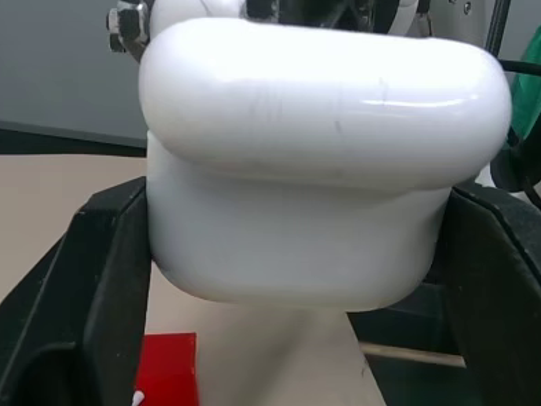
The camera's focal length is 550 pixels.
<question>How far are the case located at (310, 165) and the surface at (340, 35) from each other? Use cm. Leave out the unit.</question>
<answer>1.9</answer>
<question>How far are the surface at (397, 229) and the surface at (179, 258) from each other? Use cm. Leave out the unit.</question>
<answer>3.6</answer>
<question>How far are the surface at (357, 353) and the surface at (176, 390) from each other? Use cm. Leave out the unit.</question>
<answer>12.0</answer>
<question>How far are the surface at (164, 14) and the surface at (249, 142) from each other? Use cm. Leave out the unit.</question>
<answer>3.2</answer>
<question>Give me the range from the camera to the case located at (310, 165). Use cm. Leave out the unit.</question>
<answer>7.3</answer>
<question>Camera-to-surface at (179, 258) range? Use cm. Leave out the unit.</question>
<answer>9.1</answer>
